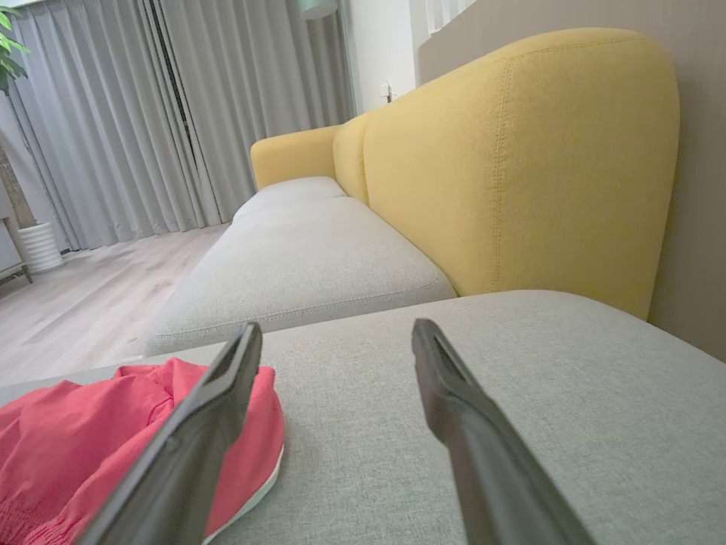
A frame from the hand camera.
**Question:** Depth estimate for the surface at <48, 188>, please. [feet]
**Answer:** 10.6 feet.

**Question:** Which one is closer to the lens, the surface at <200, 189> or the surface at <597, 342>, in this image?
**Answer:** The surface at <597, 342>.

**Question:** Give me the depth of the surface at <392, 474>. [feet]
**Answer:** 0.8 feet.

**Question:** The surface at <215, 138>: more than 5 feet from the lens or not? True or false?
**Answer:** True.

**Question:** Based on this photo, what's the distance between the surface at <597, 342> and the surface at <215, 138> (feet)?
**Answer:** 12.1 feet.

**Question:** What's the distance from my viewpoint to the surface at <67, 49> (feet)?
**Answer:** 9.9 feet.

**Question:** Give me the direct distance from the surface at <200, 189> to the surface at <392, 474>. [feet]
**Answer:** 12.4 feet.

